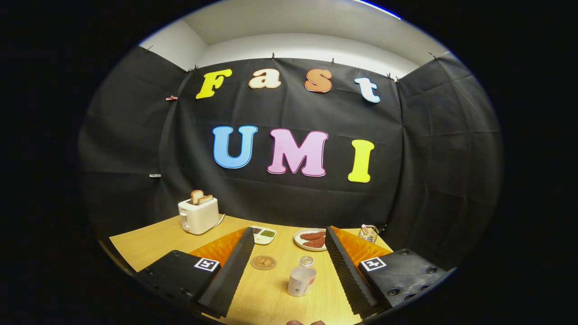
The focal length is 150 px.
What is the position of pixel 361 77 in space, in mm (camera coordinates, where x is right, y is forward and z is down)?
(547, 852, -821)

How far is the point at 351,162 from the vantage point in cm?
85.2

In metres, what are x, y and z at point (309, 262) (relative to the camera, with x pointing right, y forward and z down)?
(0.039, 0.268, 0.246)

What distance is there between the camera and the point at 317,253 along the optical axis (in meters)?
0.486

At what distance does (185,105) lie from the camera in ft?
2.850

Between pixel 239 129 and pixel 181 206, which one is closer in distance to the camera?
pixel 181 206

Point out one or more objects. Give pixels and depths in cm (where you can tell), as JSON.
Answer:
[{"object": "round wooden coaster", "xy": [263, 262], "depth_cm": 40.3}, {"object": "small clear plastic bottle", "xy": [302, 279]}]

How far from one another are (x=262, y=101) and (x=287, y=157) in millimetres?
463

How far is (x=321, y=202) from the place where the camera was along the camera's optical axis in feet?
2.798

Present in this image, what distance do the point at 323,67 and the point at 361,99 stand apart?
409 mm

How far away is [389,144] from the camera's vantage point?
2.781 ft

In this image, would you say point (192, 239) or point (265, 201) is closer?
point (192, 239)

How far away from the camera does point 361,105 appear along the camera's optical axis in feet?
2.797

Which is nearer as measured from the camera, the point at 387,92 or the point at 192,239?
the point at 192,239

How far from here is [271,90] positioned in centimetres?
86.2

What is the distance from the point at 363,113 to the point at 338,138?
29.7cm

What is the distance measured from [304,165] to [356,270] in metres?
0.800

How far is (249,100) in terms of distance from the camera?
864 millimetres
